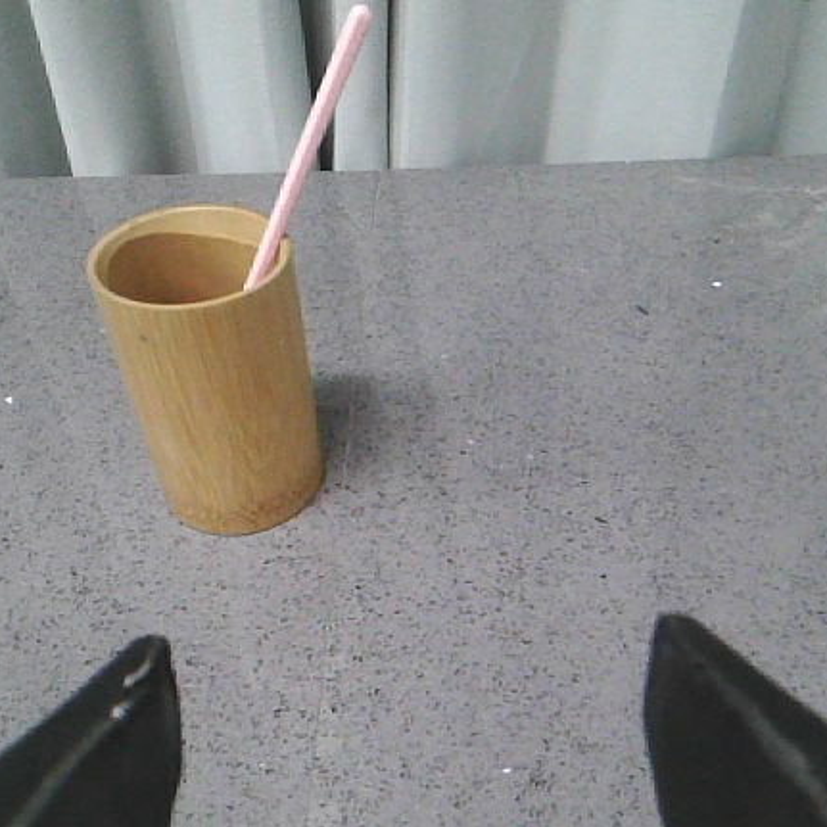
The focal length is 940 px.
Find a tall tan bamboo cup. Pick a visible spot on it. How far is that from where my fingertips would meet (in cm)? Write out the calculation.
Where the fingertips would meet: pixel (428, 697), depth ≈ 11.7 cm
Tall tan bamboo cup: pixel (212, 354), depth ≈ 36.6 cm
Forward = object depth − fingertip depth = 36.6 − 11.7 = 24.9 cm
Right of the fingertips ≈ -7.8 cm
Down from the fingertips ≈ -6.5 cm
Straight-line distance = √(forward² + right² + down²) = √(24.9² + (-7.8)² + (-6.5)²) = 26.9 cm
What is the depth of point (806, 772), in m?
0.078
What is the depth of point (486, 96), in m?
0.695
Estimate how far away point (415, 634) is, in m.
0.396
